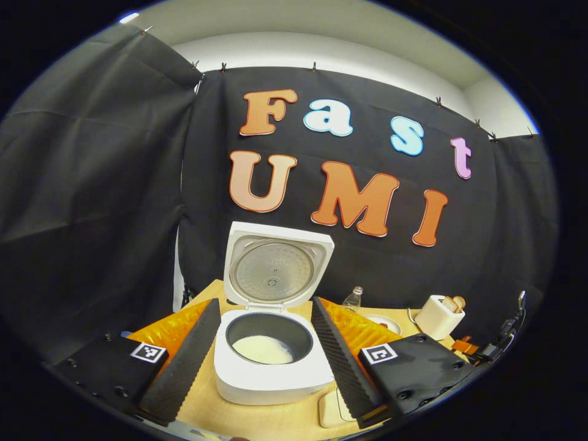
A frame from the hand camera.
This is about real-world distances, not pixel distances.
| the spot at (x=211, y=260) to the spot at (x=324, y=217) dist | 68 centimetres |
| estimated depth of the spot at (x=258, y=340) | 41 centimetres |
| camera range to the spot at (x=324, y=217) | 84 centimetres |
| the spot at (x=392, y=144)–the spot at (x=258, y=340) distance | 100 centimetres |
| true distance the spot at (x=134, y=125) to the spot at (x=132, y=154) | 14 centimetres |
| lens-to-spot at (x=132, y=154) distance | 54 centimetres |
